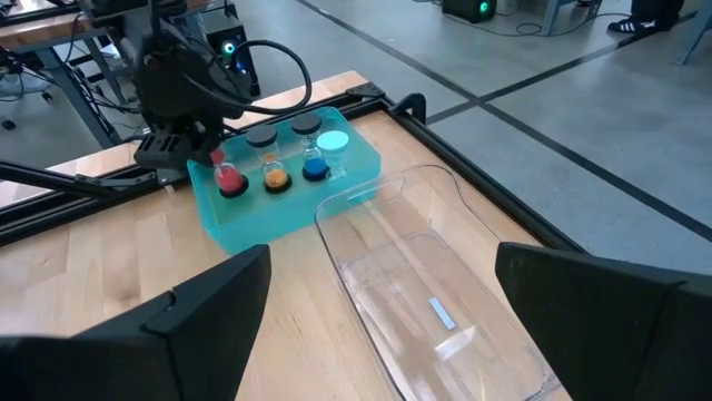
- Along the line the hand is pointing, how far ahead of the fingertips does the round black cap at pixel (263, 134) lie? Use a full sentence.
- Depth-wise, along the approach, the round black cap at pixel (263, 134) lies in front of the fingers by 0.421 meters.
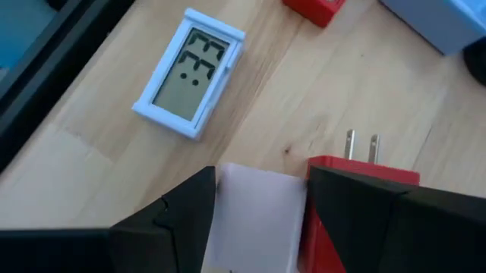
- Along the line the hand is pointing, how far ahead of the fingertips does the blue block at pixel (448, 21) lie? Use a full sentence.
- Depth-wise, along the approach, the blue block at pixel (448, 21) lies in front of the fingers by 0.050 meters.
